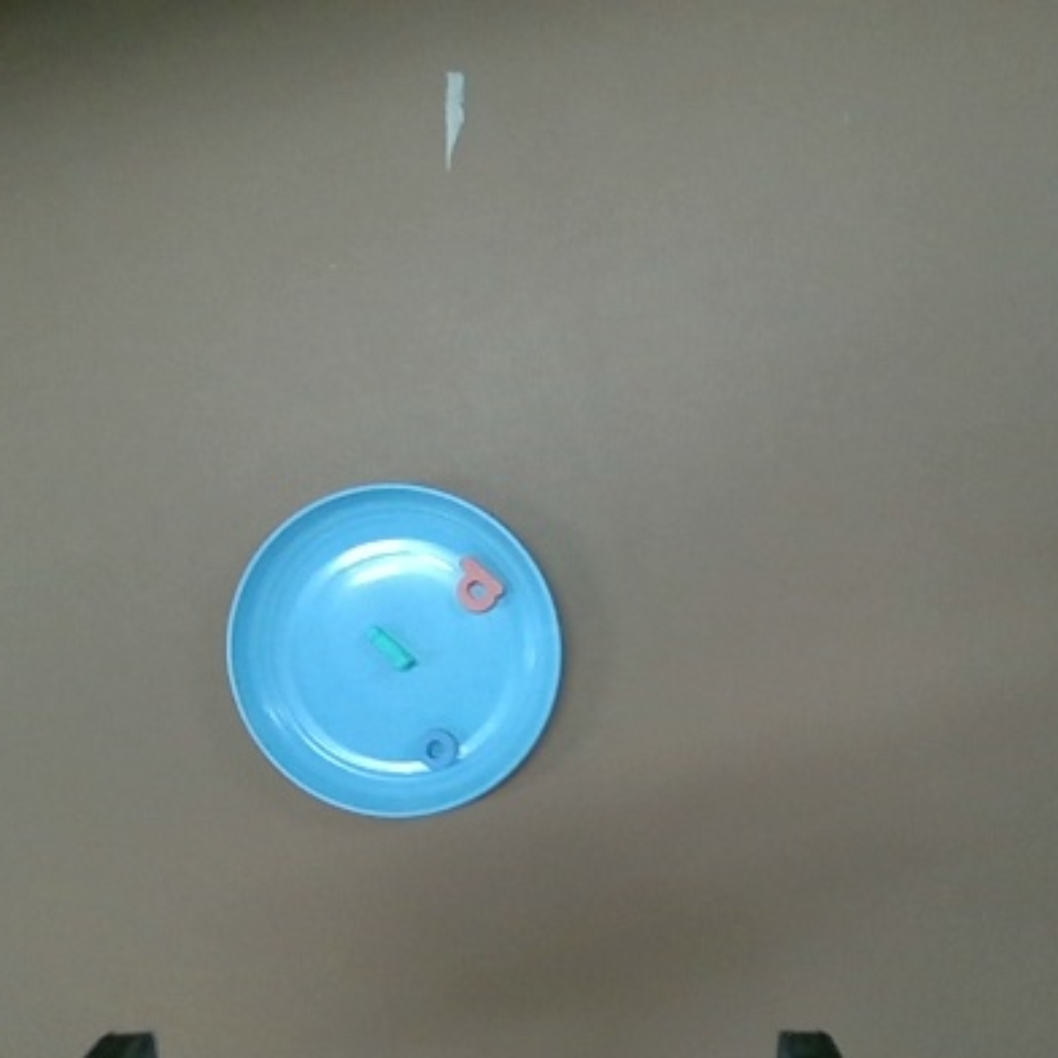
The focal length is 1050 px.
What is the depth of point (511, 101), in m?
0.603
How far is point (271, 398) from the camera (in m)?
0.626
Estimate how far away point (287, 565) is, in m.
0.623
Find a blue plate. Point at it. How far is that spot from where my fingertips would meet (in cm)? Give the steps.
Where the fingertips would meet: pixel (471, 1055), depth ≈ 16.4 cm
Blue plate: pixel (395, 619), depth ≈ 63.2 cm
Ahead = object depth - fingertip depth = 63.2 - 16.4 = 46.8 cm
Right of the fingertips ≈ -7.5 cm
Down from the fingertips ≈ -8.7 cm
Straight-line distance = √(ahead² + right² + down²) = √(46.8² + (-7.5)² + (-8.7)²) = 48.2 cm
